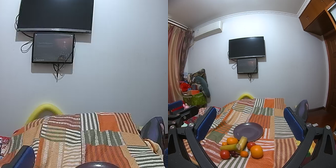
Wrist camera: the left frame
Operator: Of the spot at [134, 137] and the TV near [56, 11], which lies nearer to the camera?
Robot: the spot at [134, 137]
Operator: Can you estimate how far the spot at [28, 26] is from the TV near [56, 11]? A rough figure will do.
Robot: 1 foot
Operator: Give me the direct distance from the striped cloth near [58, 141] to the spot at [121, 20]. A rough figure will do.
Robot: 5 feet
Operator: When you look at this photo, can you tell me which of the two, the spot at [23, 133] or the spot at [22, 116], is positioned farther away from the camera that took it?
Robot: the spot at [22, 116]
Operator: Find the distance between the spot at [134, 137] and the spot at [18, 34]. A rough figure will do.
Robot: 4 feet
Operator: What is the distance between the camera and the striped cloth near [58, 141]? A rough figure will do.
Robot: 2 feet
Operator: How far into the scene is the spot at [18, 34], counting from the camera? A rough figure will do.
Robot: 5 feet
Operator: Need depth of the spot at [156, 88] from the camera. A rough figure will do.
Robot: 6 feet
